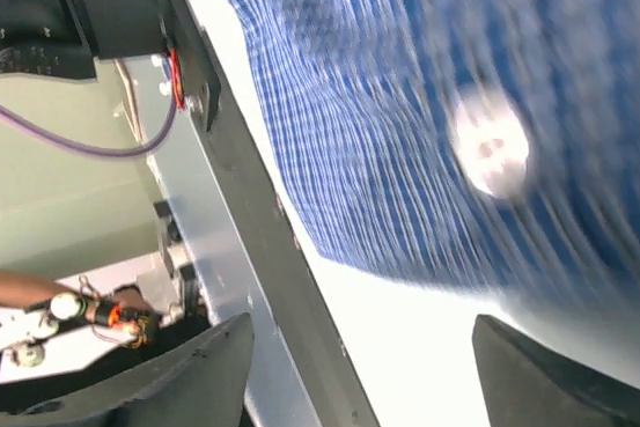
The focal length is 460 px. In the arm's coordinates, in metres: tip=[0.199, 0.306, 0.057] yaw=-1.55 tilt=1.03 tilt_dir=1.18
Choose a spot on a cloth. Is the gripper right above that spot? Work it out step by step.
Cloth: at (613, 76)
Where the gripper would land: (468, 269)
Error right in the image ≈ 0.047 m
Error up in the image ≈ 0.075 m
Image right, in the arm's axes = (cos(yaw), sin(yaw)) = (cos(-1.55), sin(-1.55)) = (0.021, -1.000)
Image up, in the arm's axes = (-sin(yaw), cos(yaw)) = (1.000, 0.021)
Move = error right × image right + error up × image up = 0.047 × (0.021, -1.000) + 0.075 × (1.000, 0.021) = (0.076, -0.045) m
Target = tip + move = (0.199, 0.306) + (0.076, -0.045) = (0.275, 0.261) m
Length of the move = √(0.076² + (-0.045)²) = 0.088 m
Lined up (within 0.02 m)? 0.088 ≥ 0.02, so no
